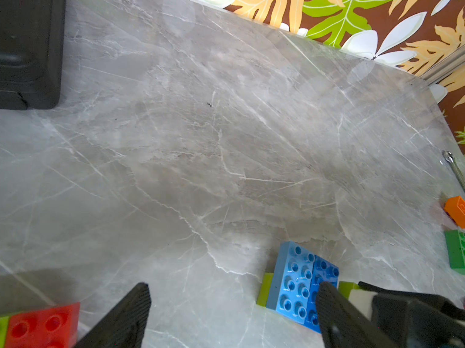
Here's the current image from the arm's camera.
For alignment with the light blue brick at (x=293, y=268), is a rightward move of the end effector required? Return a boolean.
True
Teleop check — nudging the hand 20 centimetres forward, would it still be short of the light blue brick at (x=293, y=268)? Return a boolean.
False
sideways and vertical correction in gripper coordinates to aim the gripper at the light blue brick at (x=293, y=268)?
Right 6.1 centimetres, down 7.8 centimetres
